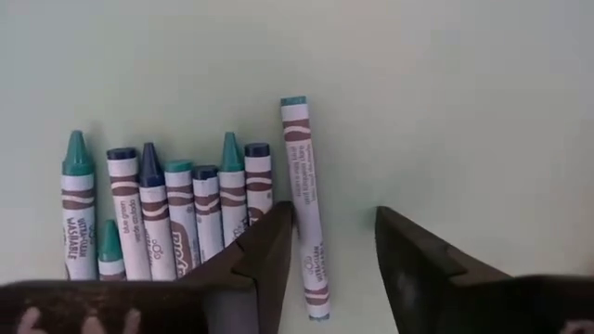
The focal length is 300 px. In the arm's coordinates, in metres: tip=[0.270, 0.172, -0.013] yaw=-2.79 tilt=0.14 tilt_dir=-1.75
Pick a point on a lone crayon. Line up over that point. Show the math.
Lone crayon: pixel (305, 206)
Spot straight below the gripper: (332, 219)
Offset right in the image ≈ -0.010 m
Offset up in the image ≈ 0.008 m
Image right, in the arm's axes = (cos(yaw), sin(yaw)) = (cos(-2.79), sin(-2.79)) = (-0.939, -0.344)
Image up, in the arm's axes = (-sin(yaw), cos(yaw)) = (0.344, -0.939)
Move = offset right × image right + offset up × image up = -0.010 × (-0.939, -0.344) + 0.008 × (0.344, -0.939) = (0.012, -0.004) m
Goal = tip + move = (0.270, 0.172) + (0.012, -0.004) = (0.282, 0.168) m
Length of the move = √(0.012² + (-0.004)²) = 0.013 m
Lined up before the move (within 0.02 m)? 0.013 < 0.02, so yes
